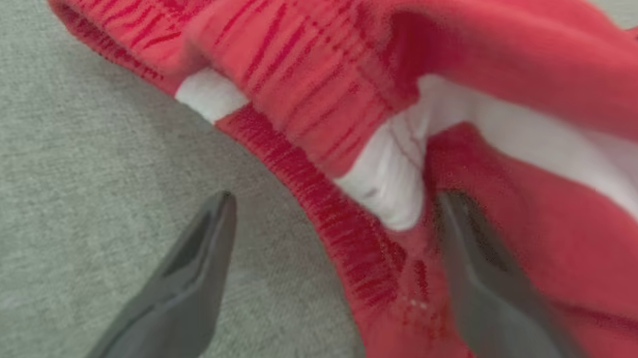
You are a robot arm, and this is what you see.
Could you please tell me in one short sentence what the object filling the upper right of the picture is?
It is a piece of red fabric with white stripes and gathered edges, apparently a garment.

closer one? the spot at (167, 50) / the garment located at (496, 6)
garment located at (496, 6)

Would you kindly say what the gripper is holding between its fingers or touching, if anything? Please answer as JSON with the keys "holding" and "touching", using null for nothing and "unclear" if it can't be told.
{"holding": null, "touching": "unclear"}

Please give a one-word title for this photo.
Fabric

